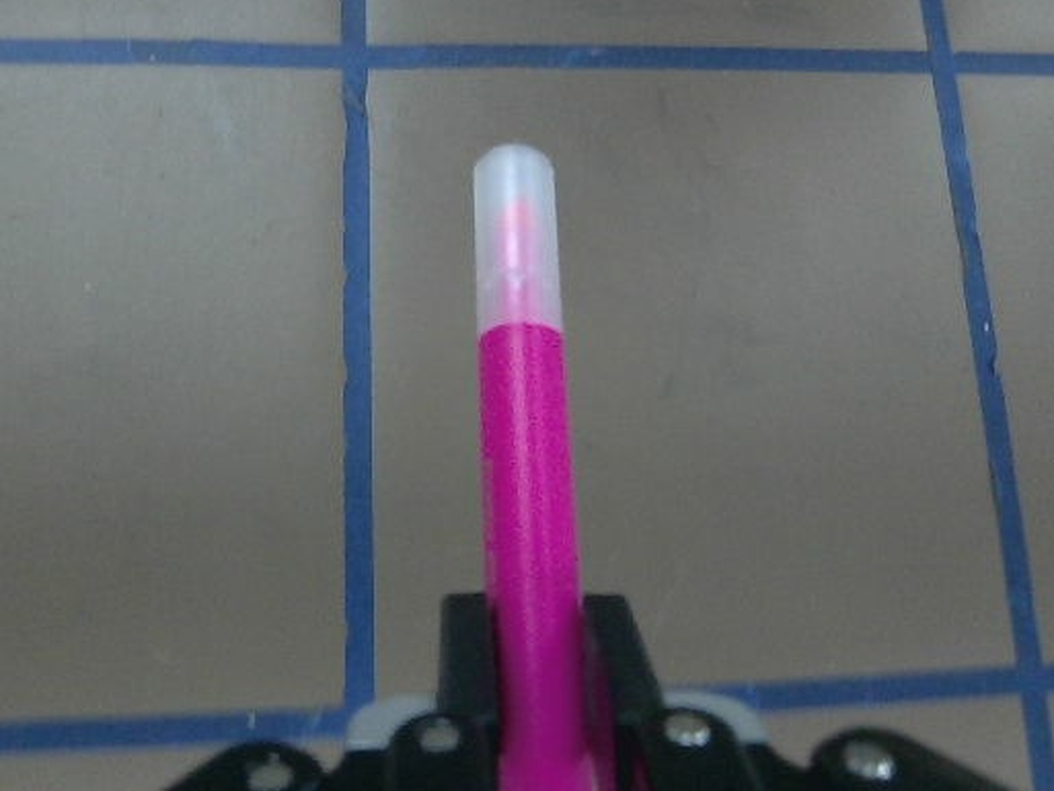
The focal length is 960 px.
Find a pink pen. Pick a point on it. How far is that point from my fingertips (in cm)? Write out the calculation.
Where the fingertips would meet: pixel (534, 658), depth ≈ 16.0 cm
Pink pen: pixel (522, 344), depth ≈ 16.4 cm
Forward = object depth − fingertip depth = 16.4 − 16.0 = 0.4 cm
Right of the fingertips ≈ -0.2 cm
Down from the fingertips ≈ -5.3 cm
Total distance = √(forward² + right² + down²) = √(0.4² + (-0.2)² + (-5.3)²) = 5.3 cm
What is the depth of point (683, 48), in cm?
38.5
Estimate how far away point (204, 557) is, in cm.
32.8
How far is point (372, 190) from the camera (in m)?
0.362
